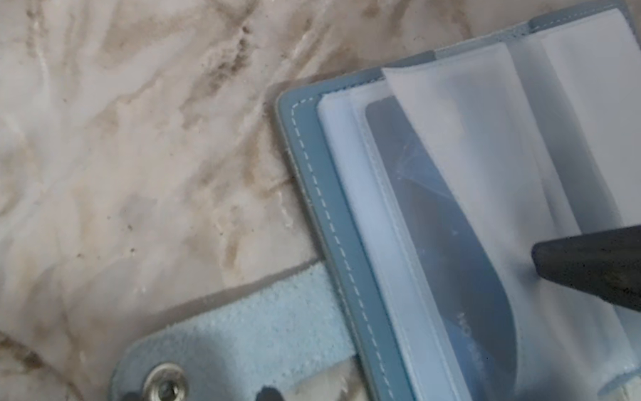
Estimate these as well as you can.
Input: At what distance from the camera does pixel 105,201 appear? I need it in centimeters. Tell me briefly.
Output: Pixel 105,201 sits about 10.1 cm away.
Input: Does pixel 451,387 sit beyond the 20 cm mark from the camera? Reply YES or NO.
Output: NO
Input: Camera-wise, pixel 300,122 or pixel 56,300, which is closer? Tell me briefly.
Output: Pixel 56,300 is the nearer one.
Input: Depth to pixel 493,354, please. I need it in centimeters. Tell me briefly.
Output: The camera is 14.5 cm from pixel 493,354.
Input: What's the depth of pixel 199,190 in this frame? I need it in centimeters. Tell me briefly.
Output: About 11.3 cm.
